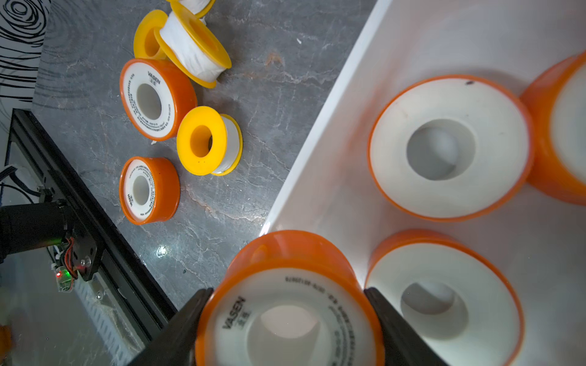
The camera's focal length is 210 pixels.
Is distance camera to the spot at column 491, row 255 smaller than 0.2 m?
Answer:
Yes
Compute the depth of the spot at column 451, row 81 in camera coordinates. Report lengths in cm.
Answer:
10.4 cm
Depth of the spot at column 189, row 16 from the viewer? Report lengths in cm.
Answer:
16.6 cm
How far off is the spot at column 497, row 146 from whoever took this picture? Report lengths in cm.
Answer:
9.7 cm
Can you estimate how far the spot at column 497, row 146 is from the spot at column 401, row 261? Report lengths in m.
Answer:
0.070 m
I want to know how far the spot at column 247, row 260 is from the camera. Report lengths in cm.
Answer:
7.8 cm
